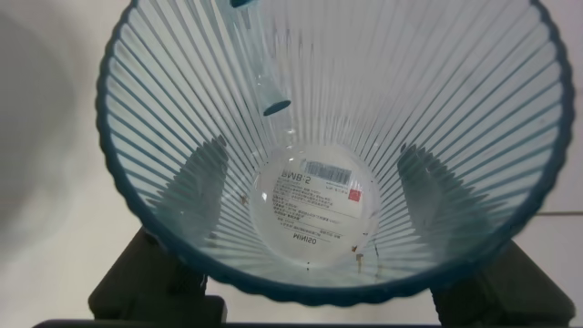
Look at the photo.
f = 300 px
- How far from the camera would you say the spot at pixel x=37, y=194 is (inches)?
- 7.4 in
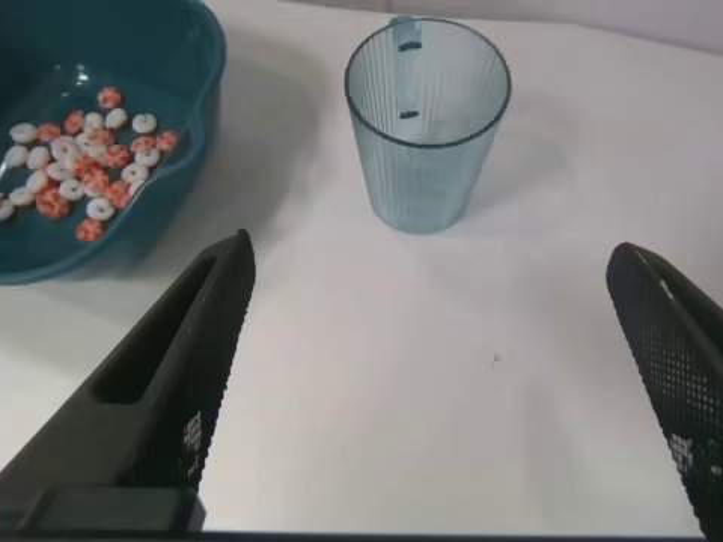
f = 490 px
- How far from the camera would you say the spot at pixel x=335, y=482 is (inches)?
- 11.0 in
